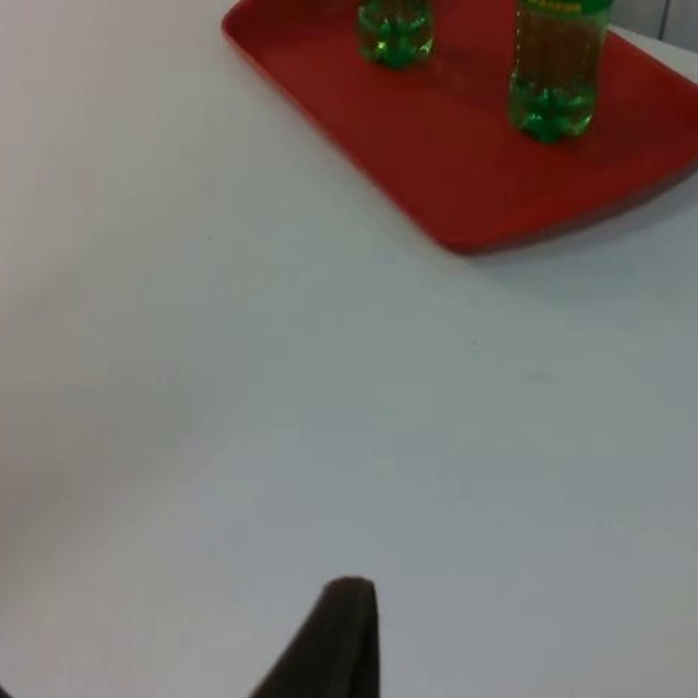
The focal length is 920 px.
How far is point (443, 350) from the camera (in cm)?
53.4
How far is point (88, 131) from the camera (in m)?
0.684
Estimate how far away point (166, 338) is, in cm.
54.4
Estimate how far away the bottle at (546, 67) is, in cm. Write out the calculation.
True size ~ 5.6 cm
Edge pixels: (514, 65), (597, 72)
Size in the image = sqrt((597 - 514)**2 + (72 - 65)**2) = 83 px
Depth = focal length * true size / size in the image = 920 * 5.6 / 83 = 62.1 cm
